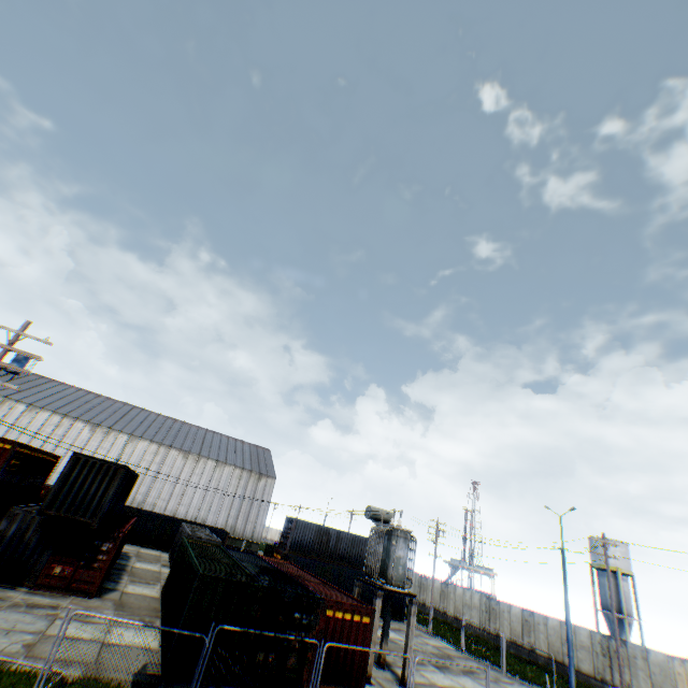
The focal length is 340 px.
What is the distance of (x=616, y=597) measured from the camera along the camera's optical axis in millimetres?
40188

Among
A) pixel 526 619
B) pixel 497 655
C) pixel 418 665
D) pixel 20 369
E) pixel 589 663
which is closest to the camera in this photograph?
pixel 20 369

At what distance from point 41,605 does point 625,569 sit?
55.7m

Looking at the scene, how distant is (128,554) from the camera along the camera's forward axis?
97.8ft

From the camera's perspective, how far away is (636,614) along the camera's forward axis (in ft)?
131

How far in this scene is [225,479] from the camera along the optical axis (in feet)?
176

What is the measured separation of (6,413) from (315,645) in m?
53.6

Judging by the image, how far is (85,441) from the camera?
4778 cm

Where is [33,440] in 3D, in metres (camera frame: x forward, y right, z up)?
(45.16, -40.71, -12.63)

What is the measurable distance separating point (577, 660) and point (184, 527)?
3405 cm

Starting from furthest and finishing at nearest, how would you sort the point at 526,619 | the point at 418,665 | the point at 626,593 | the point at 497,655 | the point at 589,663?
the point at 626,593, the point at 526,619, the point at 497,655, the point at 589,663, the point at 418,665

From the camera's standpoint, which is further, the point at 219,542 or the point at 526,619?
the point at 526,619

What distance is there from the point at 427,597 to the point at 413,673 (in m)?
35.2

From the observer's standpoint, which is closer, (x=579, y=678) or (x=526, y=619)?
(x=579, y=678)

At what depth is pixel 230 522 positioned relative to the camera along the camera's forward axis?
50.9 m

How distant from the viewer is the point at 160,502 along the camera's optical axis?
48.1 metres

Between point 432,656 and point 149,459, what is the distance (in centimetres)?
4415

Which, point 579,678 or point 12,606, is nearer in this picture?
point 12,606

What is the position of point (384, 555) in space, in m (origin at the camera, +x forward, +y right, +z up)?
(18.94, 2.22, -11.63)

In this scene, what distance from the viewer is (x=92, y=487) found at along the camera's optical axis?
17297 mm

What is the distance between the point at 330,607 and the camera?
1445 cm

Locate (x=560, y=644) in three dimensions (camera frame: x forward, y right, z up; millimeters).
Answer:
(27812, 17513, -24292)

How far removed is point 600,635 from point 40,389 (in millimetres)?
72379
